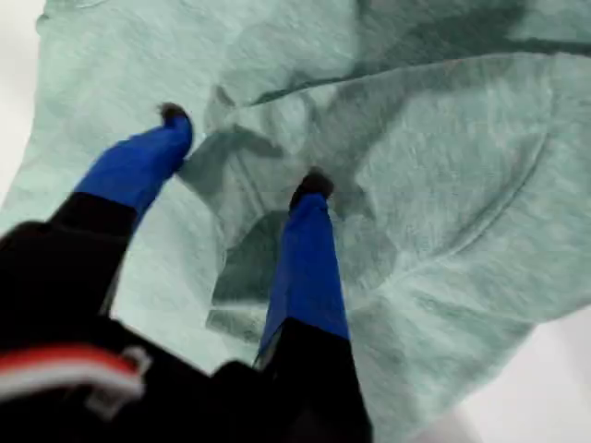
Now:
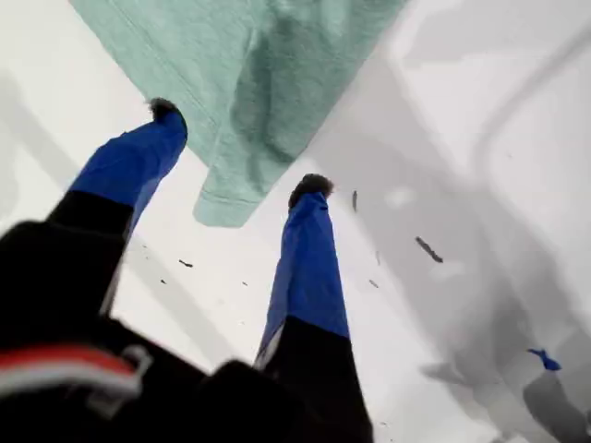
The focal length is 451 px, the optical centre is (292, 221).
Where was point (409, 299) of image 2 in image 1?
out of view
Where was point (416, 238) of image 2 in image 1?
out of view
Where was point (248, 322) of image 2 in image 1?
out of view
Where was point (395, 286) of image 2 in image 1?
out of view
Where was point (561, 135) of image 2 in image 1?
out of view
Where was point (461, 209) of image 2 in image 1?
out of view
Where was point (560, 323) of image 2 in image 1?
out of view
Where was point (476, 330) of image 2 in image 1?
out of view
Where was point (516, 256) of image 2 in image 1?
out of view
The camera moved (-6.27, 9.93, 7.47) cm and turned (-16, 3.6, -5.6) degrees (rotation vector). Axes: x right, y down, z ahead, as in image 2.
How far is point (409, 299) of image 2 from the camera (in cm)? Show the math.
In image 1: out of view, so can't triangulate
Estimated depth ≈ 21.8 cm
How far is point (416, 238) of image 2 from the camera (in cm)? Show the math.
In image 1: out of view, so can't triangulate
Estimated depth ≈ 19.9 cm
